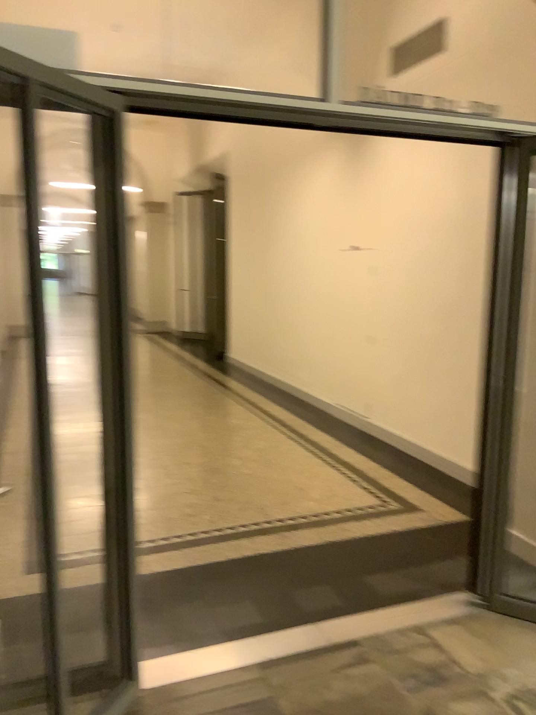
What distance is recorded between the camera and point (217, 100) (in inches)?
82.4

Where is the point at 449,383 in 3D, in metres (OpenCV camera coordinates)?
(1.42, 0.26, 4.62)

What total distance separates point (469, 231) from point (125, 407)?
3.15 meters

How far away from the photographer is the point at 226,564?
124 inches

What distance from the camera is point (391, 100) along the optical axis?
2.39 m

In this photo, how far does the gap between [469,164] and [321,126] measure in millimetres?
2459

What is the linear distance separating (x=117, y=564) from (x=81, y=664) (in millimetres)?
368

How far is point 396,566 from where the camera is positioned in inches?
124

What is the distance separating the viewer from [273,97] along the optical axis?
221cm

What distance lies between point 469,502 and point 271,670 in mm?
1999

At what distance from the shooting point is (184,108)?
2033mm

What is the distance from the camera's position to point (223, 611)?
2.72 metres

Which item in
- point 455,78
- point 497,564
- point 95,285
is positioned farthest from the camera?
point 455,78

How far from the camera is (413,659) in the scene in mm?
2416

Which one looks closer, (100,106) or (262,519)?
(100,106)

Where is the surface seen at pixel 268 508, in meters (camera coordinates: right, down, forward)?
(0.01, 1.04, 3.91)

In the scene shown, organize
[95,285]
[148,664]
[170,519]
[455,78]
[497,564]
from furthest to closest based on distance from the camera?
[455,78], [170,519], [497,564], [148,664], [95,285]

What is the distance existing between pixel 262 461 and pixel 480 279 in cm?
219

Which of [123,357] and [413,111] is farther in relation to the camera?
[413,111]

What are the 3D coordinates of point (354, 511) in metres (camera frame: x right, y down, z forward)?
(0.57, 1.05, 3.88)

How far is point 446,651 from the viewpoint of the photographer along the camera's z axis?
97.4 inches

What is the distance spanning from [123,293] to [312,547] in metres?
1.99

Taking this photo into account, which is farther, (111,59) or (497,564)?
(497,564)
